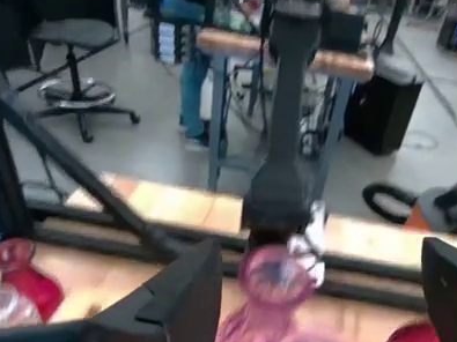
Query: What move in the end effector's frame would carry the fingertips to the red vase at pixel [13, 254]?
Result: Left: 29.8 centimetres, then down: 13.6 centimetres, then forward: 25.0 centimetres.
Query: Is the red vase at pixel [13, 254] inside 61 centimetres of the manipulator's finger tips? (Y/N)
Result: Y.
